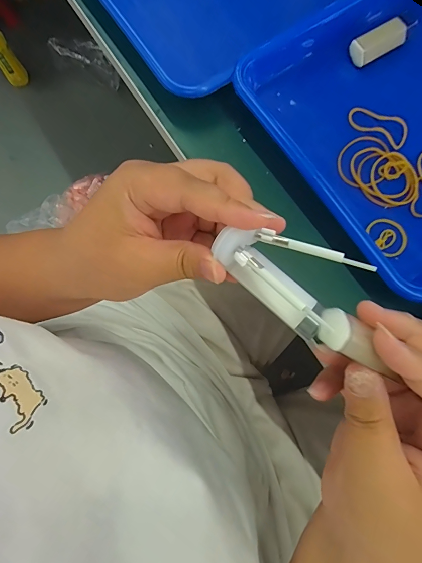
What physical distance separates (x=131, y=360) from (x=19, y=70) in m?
1.326

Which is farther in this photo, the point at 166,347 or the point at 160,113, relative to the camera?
the point at 166,347

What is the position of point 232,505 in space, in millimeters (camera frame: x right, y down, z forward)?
(16, 168, 256)

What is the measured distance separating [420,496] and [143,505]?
15.1 cm

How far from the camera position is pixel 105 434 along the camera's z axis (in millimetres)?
217

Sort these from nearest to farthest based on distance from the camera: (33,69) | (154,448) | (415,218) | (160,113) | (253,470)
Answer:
(154,448)
(415,218)
(160,113)
(253,470)
(33,69)

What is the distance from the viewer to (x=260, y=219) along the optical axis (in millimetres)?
171

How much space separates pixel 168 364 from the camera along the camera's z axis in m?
0.390

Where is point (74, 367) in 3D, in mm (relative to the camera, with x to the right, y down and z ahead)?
(-91, 57, 229)

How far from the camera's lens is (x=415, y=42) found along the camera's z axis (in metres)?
0.303

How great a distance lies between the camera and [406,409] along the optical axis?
7.59 inches

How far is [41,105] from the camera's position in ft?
4.417

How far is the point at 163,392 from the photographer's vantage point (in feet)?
0.942

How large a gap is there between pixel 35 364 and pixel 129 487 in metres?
0.095

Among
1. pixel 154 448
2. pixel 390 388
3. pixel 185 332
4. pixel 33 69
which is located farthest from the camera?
pixel 33 69

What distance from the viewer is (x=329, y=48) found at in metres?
0.299

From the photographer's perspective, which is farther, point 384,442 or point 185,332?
point 185,332

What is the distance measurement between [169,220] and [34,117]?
1.493 m

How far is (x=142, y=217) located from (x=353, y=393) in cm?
15.1

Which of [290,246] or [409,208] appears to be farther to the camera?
[409,208]

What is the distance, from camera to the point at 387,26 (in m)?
0.299

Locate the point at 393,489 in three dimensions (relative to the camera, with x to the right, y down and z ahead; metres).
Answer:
(0.090, 0.102, 0.169)

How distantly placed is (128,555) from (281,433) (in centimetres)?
30.5
